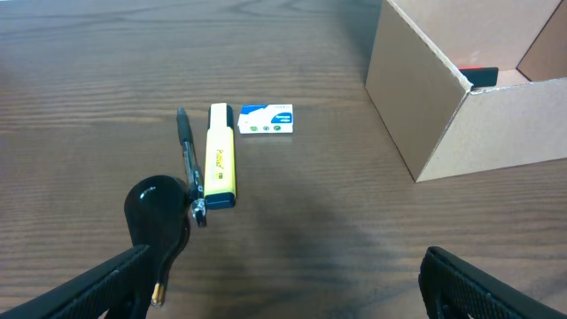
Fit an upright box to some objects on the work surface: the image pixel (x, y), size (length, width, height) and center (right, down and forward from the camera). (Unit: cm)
1. yellow highlighter: [220, 170]; [11.0, 2.5, 1.7]; [-5.6, -0.5, 26.3] cm
2. small white blue box: [253, 119]; [5.1, 2.6, 1.7]; [-1.8, -3.7, 28.6] cm

